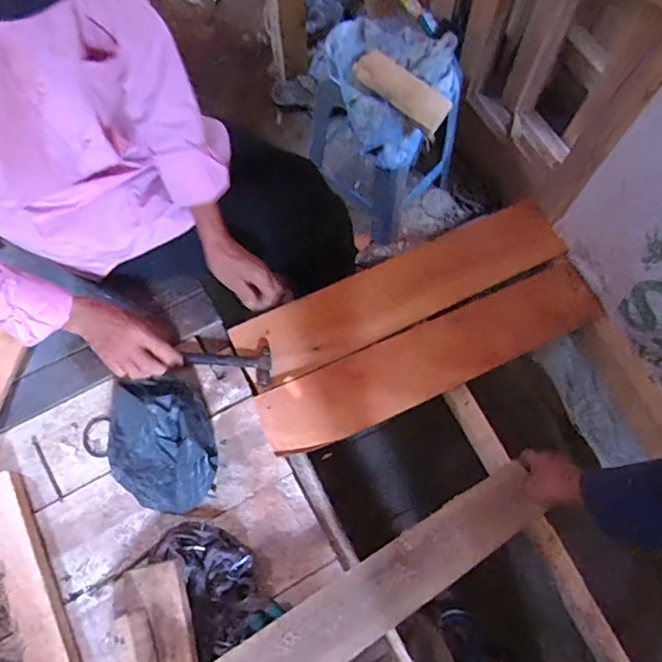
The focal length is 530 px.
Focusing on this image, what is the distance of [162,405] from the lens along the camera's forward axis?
805mm

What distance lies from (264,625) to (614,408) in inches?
29.34

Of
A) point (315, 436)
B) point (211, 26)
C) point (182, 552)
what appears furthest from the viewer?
point (211, 26)

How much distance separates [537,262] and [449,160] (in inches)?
29.77

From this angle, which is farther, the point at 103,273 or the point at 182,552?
the point at 103,273

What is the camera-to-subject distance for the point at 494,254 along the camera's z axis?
38.73 inches

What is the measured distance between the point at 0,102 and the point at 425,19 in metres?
1.44

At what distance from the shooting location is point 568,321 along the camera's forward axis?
94.0cm

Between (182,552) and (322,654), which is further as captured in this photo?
(182,552)

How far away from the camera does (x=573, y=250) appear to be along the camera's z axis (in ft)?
3.05

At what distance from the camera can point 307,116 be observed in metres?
1.85

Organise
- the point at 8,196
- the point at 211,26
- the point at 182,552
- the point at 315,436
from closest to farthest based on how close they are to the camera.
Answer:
the point at 8,196, the point at 182,552, the point at 315,436, the point at 211,26

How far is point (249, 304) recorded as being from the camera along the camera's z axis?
33.21 inches

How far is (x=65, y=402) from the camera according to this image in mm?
871

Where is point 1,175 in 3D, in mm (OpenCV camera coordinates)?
(-378, -179, 608)

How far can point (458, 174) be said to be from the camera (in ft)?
5.42

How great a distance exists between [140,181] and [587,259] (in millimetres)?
754

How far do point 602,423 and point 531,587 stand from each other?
381 mm

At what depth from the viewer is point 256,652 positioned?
66.2 cm

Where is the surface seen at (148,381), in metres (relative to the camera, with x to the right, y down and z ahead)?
(-0.287, 0.080, 0.836)

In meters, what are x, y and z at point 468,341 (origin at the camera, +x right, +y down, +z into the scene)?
(0.240, 0.018, 0.929)

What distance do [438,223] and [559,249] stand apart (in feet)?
2.47

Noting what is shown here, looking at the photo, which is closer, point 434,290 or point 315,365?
point 315,365
